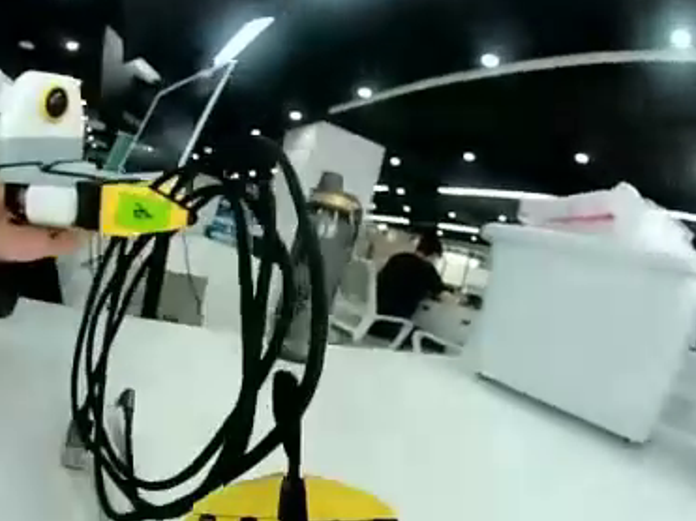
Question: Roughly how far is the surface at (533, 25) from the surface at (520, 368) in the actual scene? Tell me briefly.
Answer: Straight line: 2.8 meters.

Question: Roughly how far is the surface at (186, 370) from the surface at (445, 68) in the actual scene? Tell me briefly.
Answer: Straight line: 3.6 meters.

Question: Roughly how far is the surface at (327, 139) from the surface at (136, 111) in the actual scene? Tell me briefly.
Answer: Straight line: 3.6 meters.

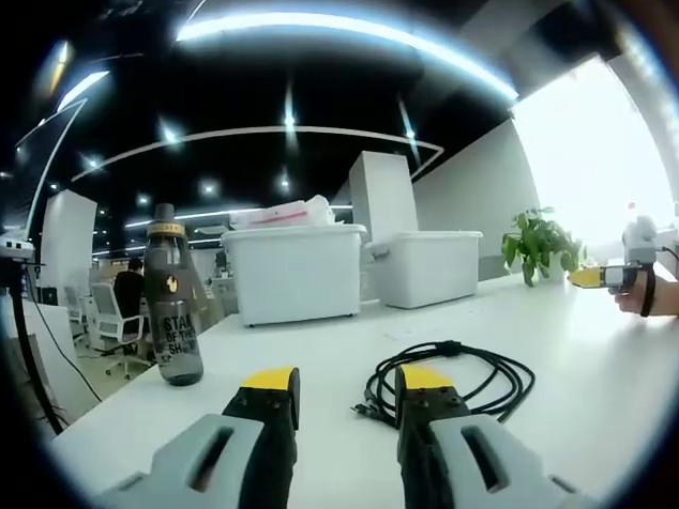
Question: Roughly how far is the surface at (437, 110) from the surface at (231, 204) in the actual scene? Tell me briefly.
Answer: Straight line: 4.3 meters.

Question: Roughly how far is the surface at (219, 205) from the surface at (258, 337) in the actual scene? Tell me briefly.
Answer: Straight line: 4.9 meters.

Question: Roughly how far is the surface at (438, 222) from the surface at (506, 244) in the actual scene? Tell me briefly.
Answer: Straight line: 3.1 meters.

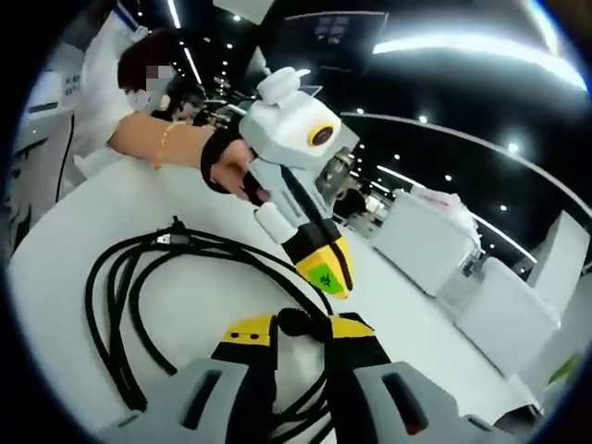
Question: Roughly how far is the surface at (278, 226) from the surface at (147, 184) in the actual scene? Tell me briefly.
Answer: Straight line: 0.2 meters.

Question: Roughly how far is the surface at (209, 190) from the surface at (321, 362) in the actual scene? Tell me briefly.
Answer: Straight line: 0.3 meters.

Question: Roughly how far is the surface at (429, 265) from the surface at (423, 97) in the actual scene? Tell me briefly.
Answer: Straight line: 2.9 meters.

